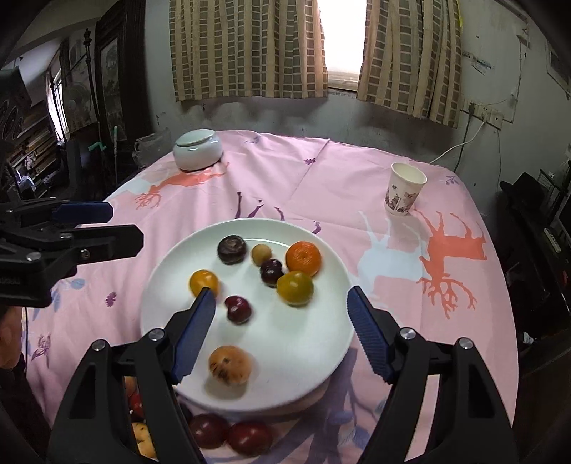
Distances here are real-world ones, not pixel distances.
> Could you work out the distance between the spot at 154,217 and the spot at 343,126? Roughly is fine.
96 centimetres
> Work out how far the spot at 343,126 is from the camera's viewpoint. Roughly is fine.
98 centimetres
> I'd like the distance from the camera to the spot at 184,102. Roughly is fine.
116 centimetres
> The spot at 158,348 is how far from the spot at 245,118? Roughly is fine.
129 centimetres
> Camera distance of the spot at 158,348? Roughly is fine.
6 centimetres
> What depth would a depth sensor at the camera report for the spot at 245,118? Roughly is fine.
113 centimetres
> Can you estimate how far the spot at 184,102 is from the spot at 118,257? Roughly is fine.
150 centimetres
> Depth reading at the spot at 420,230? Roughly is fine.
34 centimetres
